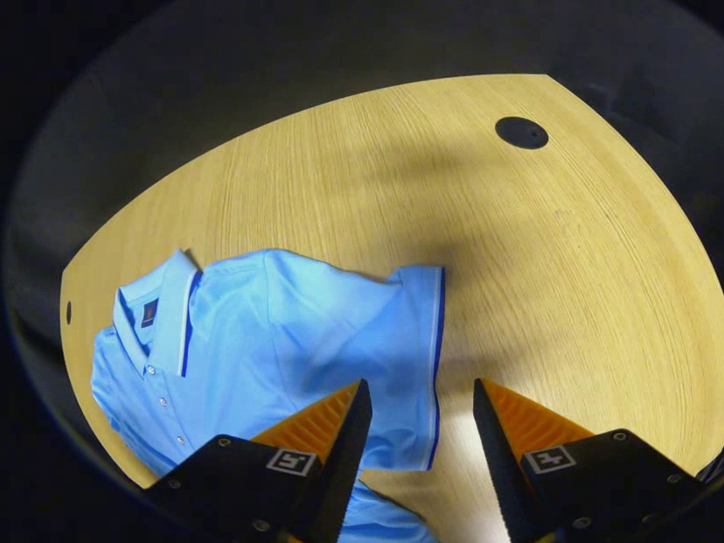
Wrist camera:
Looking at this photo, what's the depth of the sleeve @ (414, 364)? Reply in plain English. The camera is separated from the sleeve @ (414, 364) by 6.2 in.
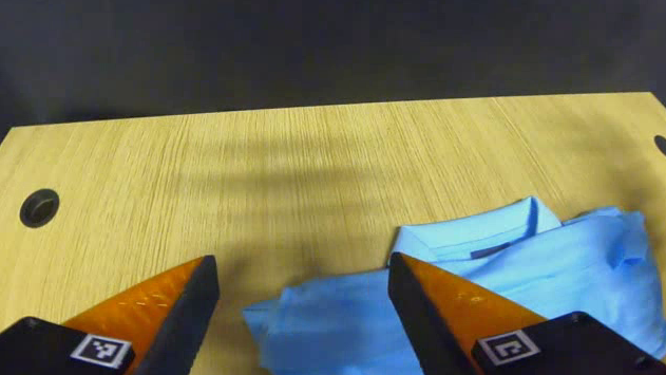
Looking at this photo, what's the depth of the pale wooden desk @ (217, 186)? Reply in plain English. The camera is separated from the pale wooden desk @ (217, 186) by 12.1 in.
